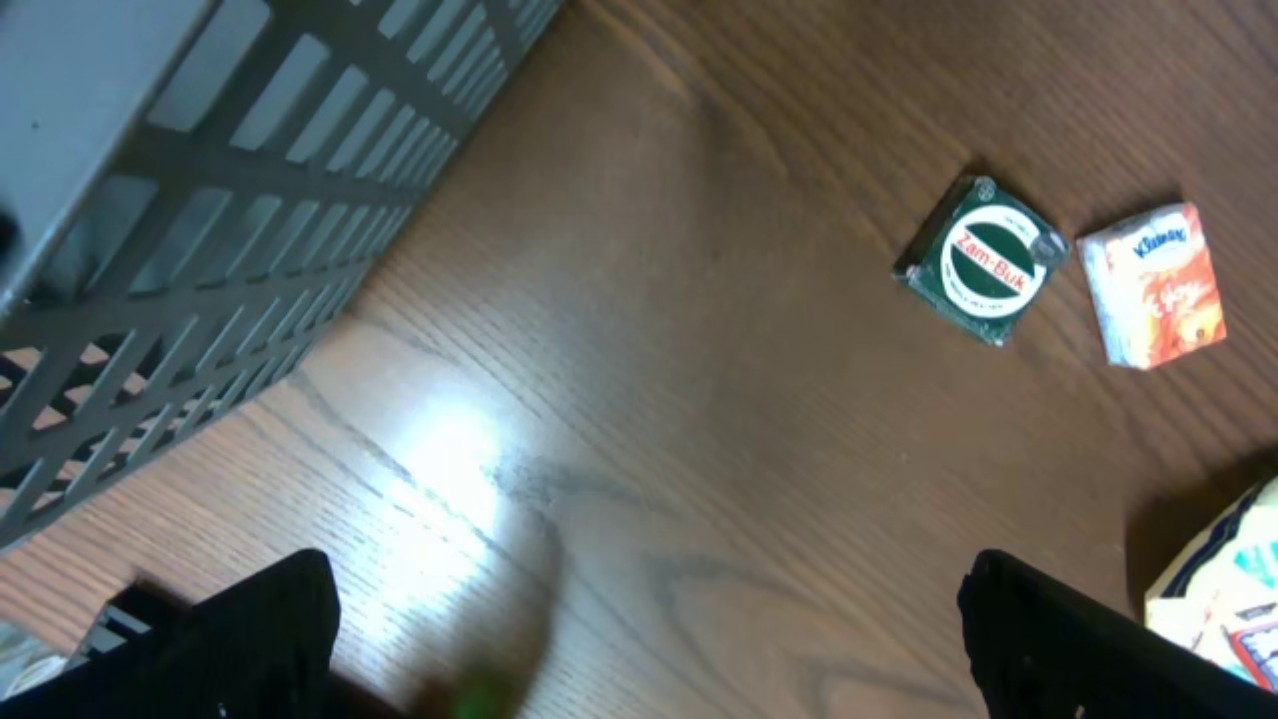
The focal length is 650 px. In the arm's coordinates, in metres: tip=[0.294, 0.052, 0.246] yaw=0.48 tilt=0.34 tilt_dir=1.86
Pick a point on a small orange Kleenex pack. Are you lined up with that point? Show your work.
Small orange Kleenex pack: pixel (1147, 258)
Going straight down, the gripper lands at: (609, 364)
Offset right in the image ≈ 0.268 m
Offset up in the image ≈ 0.058 m
Image right, in the arm's axes = (cos(yaw), sin(yaw)) = (cos(0.48), sin(0.48)) = (0.887, 0.462)
Image up, in the arm's axes = (-sin(yaw), cos(yaw)) = (-0.462, 0.887)
Move = offset right × image right + offset up × image up = 0.268 × (0.887, 0.462) + 0.058 × (-0.462, 0.887) = (0.211, 0.175) m
Goal = tip + move = (0.294, 0.052) + (0.211, 0.175) = (0.505, 0.227) m
Length of the move = √(0.211² + 0.175²) = 0.274 m
Lined up (within 0.02 m)? 0.274 ≥ 0.02, so no
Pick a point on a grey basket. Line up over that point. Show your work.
Grey basket: pixel (206, 230)
Going straight down, the gripper lands at: (609, 364)
Offset right in the image ≈ -0.093 m
Offset up in the image ≈ 0.055 m
Image right, in the arm's axes = (cos(yaw), sin(yaw)) = (cos(0.48), sin(0.48)) = (0.887, 0.462)
Image up, in the arm's axes = (-sin(yaw), cos(yaw)) = (-0.462, 0.887)
Move = offset right × image right + offset up × image up = -0.093 × (0.887, 0.462) + 0.055 × (-0.462, 0.887) = (-0.108, 0.006) m
Goal = tip + move = (0.294, 0.052) + (-0.108, 0.006) = (0.186, 0.058) m
Length of the move = √((-0.108)² + 0.006²) = 0.108 m
Lined up before the move (within 0.02 m)? 0.108 ≥ 0.02, so no
